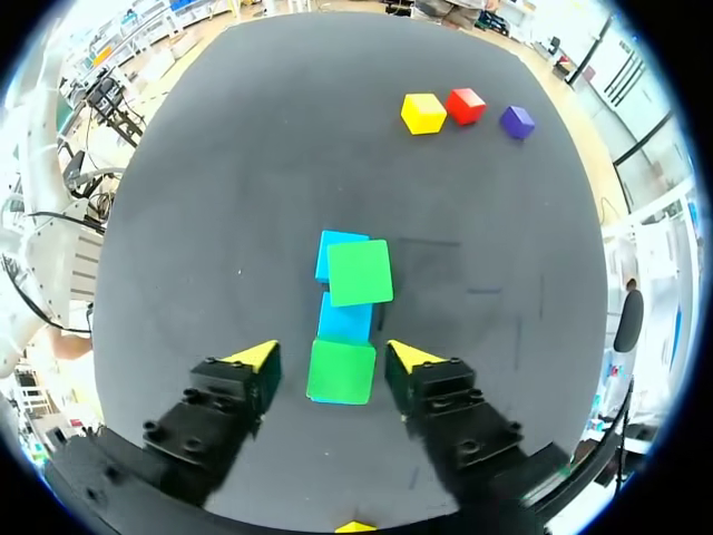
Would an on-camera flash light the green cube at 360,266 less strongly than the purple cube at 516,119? No
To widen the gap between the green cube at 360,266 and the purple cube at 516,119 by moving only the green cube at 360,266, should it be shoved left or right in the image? Left
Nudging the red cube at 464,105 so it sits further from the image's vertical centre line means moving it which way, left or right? Right
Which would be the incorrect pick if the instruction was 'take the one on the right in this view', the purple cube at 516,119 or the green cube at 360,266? The green cube
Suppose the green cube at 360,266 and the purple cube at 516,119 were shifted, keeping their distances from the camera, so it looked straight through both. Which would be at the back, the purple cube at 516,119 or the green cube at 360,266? The purple cube
